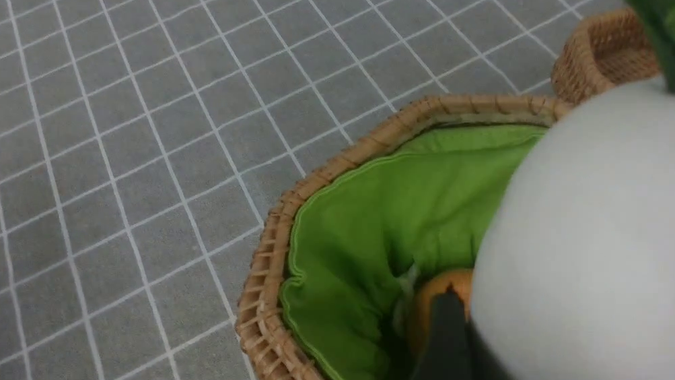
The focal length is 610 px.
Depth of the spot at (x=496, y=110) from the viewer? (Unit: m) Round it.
0.27 m.
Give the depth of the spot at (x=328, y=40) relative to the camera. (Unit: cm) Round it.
47 cm.
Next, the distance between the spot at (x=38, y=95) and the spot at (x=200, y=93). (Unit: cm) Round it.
14 cm.
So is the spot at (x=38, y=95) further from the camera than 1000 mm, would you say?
No.
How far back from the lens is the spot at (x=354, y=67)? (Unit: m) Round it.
0.45 m.
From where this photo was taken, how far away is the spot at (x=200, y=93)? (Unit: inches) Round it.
18 in.
